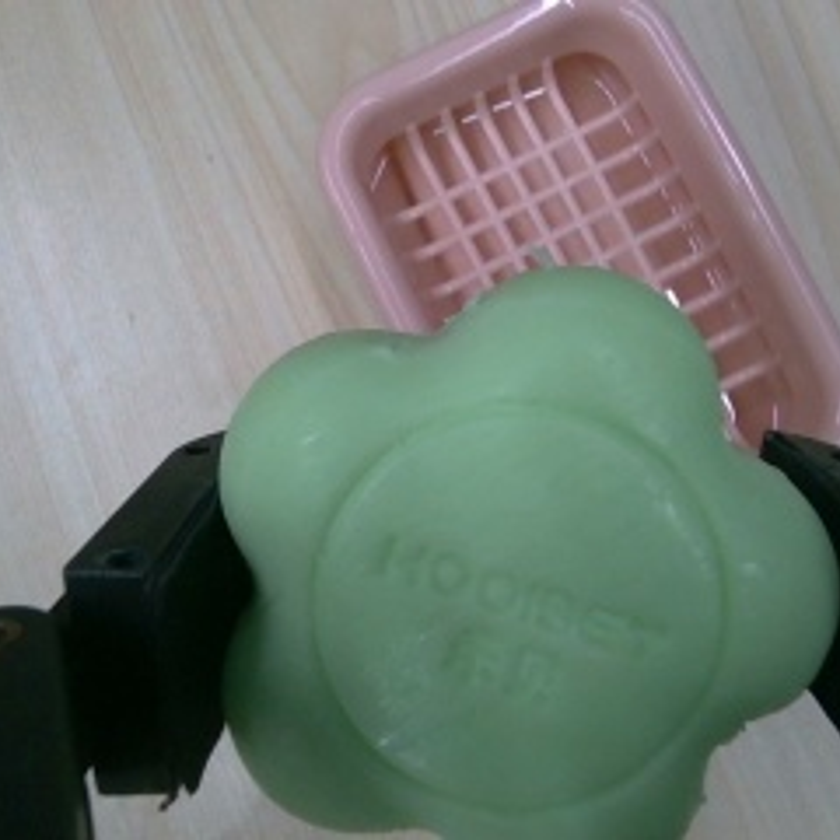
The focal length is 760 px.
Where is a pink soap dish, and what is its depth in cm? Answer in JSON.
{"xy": [533, 148], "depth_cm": 18.6}
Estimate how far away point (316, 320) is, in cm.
19.2
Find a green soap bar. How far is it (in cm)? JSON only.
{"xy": [544, 568], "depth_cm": 6.6}
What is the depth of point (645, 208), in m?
0.182
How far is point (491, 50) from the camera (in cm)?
16.2
